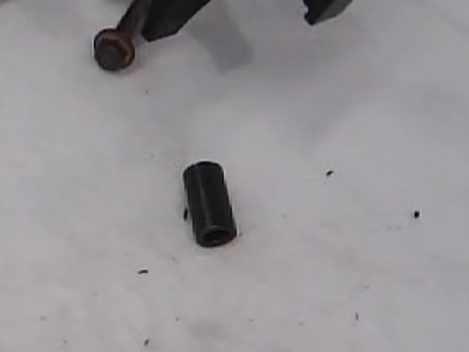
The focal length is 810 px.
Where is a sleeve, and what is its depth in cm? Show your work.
Position in the image: (211, 204)
Opposite edges: (197, 163), (216, 245)
Apparent span = sqrt((216 - 197)^2 + (245 - 163)^2) = 84 px
Real span ≈ 3.6 cm
Depth = focal length * real span / apparent span = 810 * 3.6 / 84 = 34.7 cm
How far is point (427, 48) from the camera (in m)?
0.430
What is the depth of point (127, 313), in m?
0.325
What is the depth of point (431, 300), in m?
0.355
